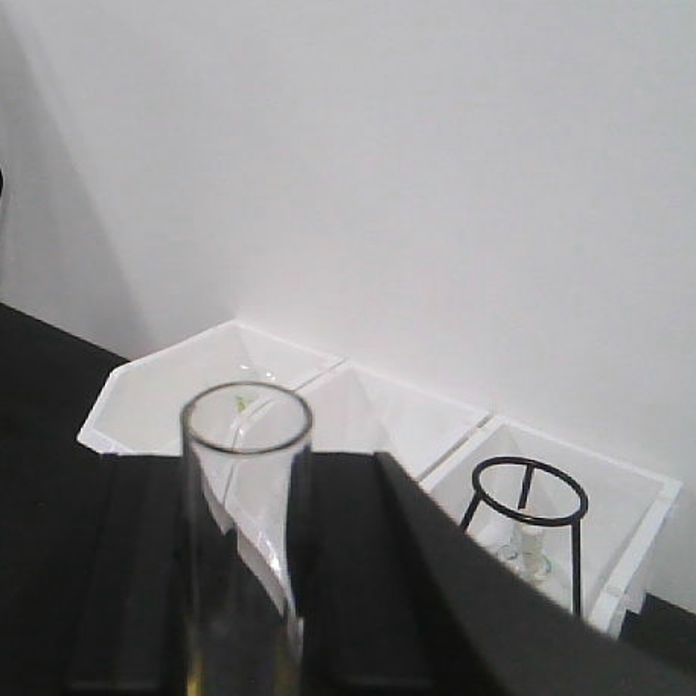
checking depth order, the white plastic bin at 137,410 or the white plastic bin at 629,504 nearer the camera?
the white plastic bin at 629,504
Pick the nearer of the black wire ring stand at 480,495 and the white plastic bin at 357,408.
the black wire ring stand
